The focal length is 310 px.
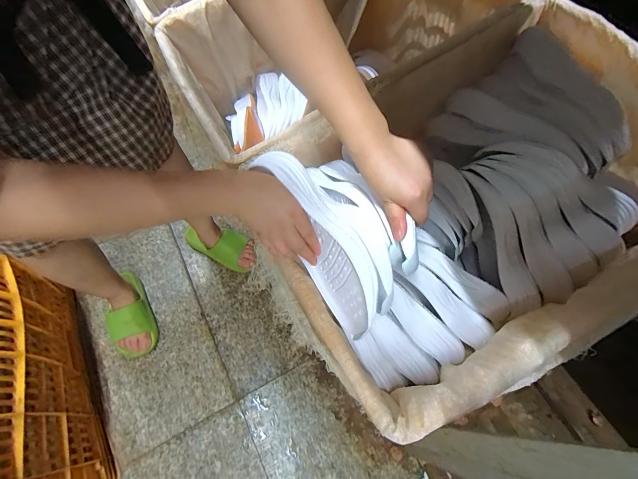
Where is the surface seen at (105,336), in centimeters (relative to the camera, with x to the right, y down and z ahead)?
(-59.0, 26.6, 86.0)

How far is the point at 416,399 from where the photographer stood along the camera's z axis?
0.370 metres

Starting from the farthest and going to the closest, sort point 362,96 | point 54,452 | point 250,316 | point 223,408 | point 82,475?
point 250,316 > point 223,408 > point 82,475 > point 54,452 > point 362,96

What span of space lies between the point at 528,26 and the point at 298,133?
48.2cm

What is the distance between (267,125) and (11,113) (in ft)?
2.071

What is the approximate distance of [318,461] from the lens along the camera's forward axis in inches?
29.50

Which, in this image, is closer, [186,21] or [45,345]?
[45,345]

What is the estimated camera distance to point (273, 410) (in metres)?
0.795

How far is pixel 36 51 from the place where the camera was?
388mm

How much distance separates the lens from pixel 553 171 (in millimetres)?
518

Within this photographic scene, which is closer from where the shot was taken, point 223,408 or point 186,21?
point 186,21

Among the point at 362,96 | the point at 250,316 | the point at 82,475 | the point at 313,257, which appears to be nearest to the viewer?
the point at 362,96

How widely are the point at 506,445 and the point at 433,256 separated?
0.883 feet

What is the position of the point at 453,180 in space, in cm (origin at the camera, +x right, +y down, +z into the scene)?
(22.1, -9.7, 51.2)

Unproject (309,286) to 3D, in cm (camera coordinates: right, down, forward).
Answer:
(-1.4, 6.7, 44.1)

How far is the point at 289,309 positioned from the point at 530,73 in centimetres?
62.0

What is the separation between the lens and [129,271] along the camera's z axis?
0.929 metres

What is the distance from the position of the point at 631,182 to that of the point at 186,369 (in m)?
1.070

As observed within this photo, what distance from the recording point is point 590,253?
51.3 cm

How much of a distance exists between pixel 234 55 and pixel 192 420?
95.8 cm

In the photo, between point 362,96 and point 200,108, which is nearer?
point 362,96

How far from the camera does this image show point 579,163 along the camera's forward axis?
54.8 centimetres

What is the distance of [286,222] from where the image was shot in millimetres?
395
